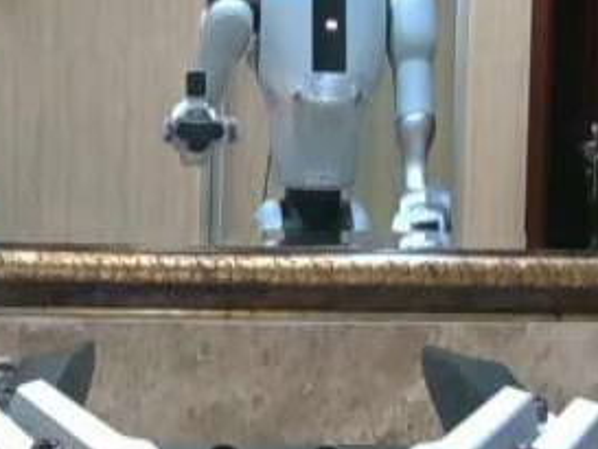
camera range to the point at (x=14, y=329) (centimeters):
51
camera range to the point at (x=443, y=288) (centimeters):
54
camera range to the point at (x=235, y=417) (centimeters):
54
camera range to the point at (x=325, y=404) (centimeters):
55
camera range to the point at (x=351, y=119) (centimeters):
87
camera range to the point at (x=483, y=119) (centimeters):
234
the point at (x=443, y=288) → the point at (x=235, y=417) length (centimeters):
17
the point at (x=454, y=268) camera range (centimeters):
54
